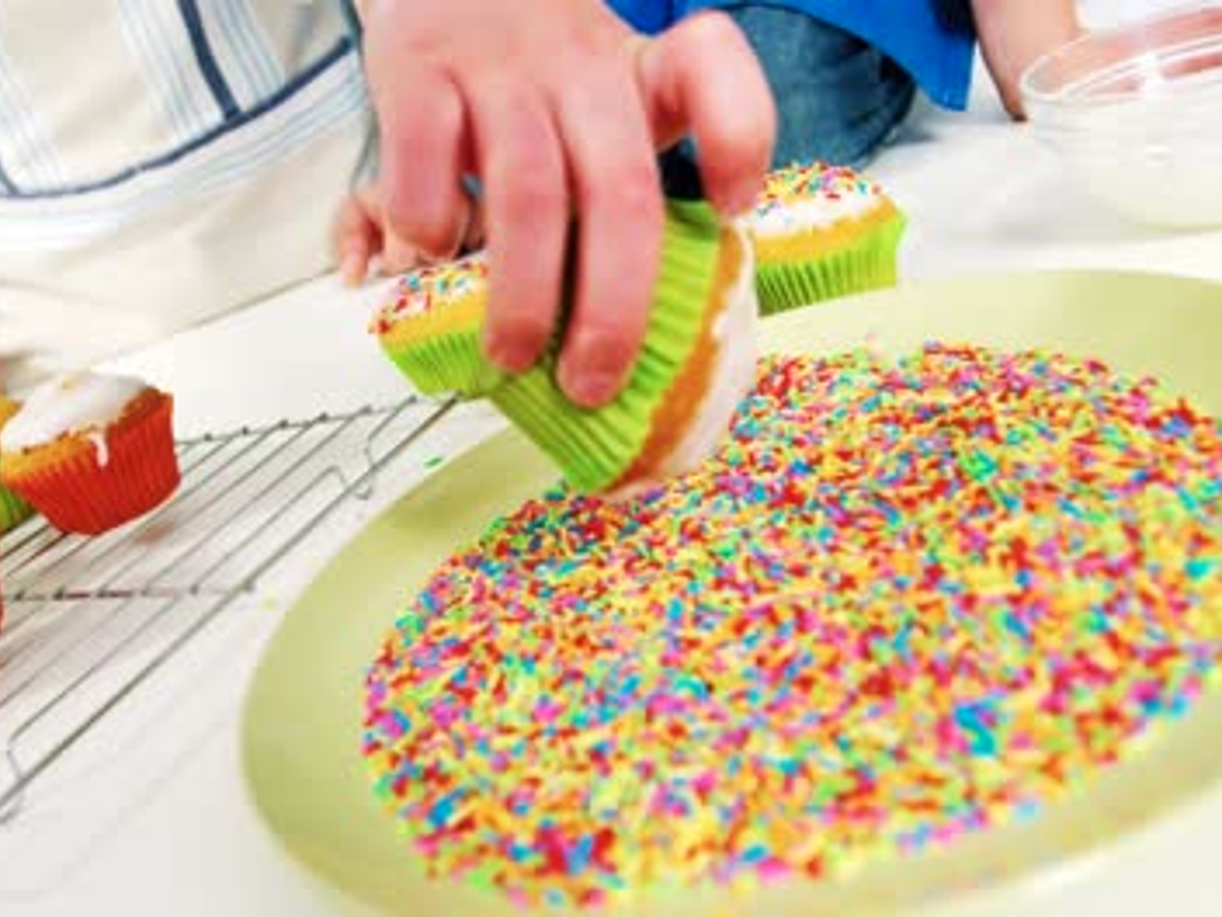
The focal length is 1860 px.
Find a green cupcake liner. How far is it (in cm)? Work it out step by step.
Location: (650, 373)
Edges: (557, 463), (716, 224)
Span in pixels = sqrt((716 - 557)**2 + (463 - 224)**2) = 287 px
True span ~ 7.3 cm
Distance from the camera = focal length * true span / span in pixels = 1860 * 7.3 / 287 = 47.3 cm
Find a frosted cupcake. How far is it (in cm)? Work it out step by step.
Location: (91, 453)
Edges: (1, 463), (171, 442)
Span in pixels = sqrt((171 - 1)**2 + (463 - 442)**2) = 171 px
True span ~ 6.1 cm
Distance from the camera = focal length * true span / span in pixels = 1860 * 6.1 / 171 = 66.4 cm
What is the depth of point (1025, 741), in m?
0.42
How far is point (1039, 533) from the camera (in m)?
0.47
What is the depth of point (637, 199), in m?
0.44
